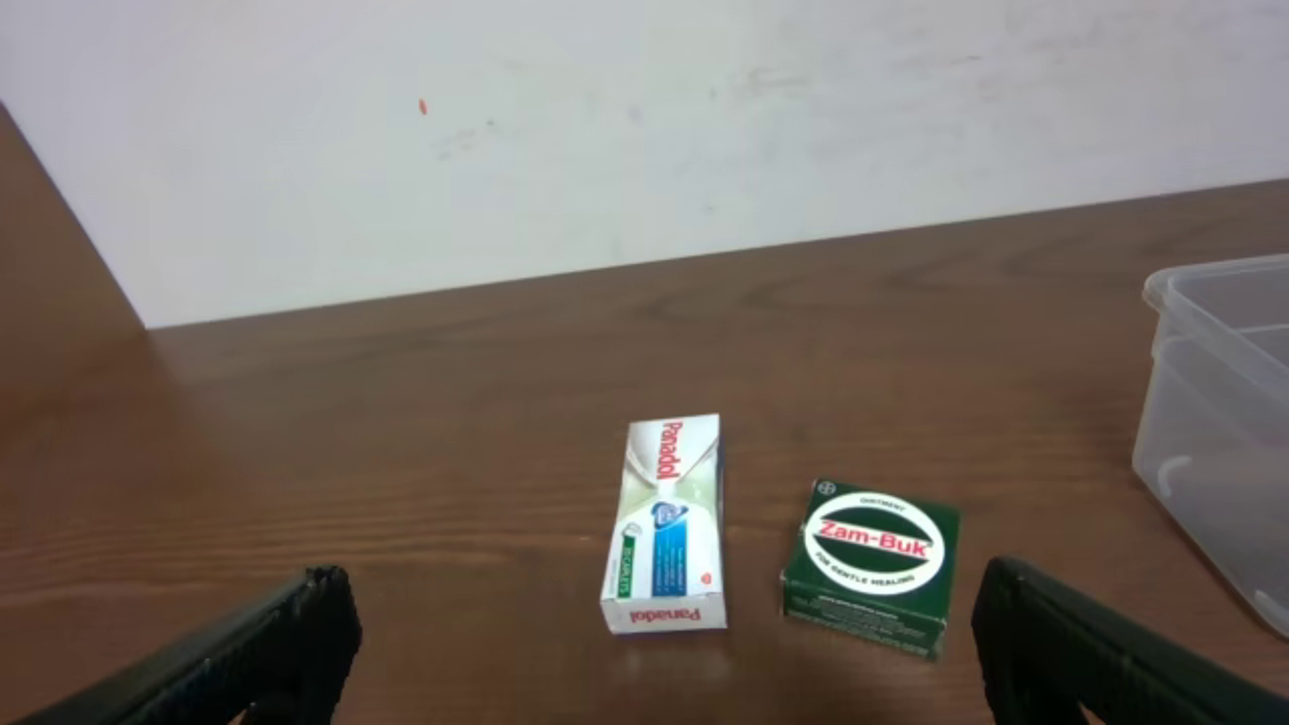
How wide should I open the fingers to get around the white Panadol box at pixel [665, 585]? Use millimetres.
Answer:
approximately 47 millimetres
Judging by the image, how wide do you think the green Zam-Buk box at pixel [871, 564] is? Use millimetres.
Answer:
approximately 61 millimetres
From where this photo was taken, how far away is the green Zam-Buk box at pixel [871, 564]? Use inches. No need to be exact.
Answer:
approximately 10 inches
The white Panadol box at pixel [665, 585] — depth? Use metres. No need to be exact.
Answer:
approximately 0.27 metres
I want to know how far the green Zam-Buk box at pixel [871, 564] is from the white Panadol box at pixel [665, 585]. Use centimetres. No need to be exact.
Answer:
approximately 8 centimetres
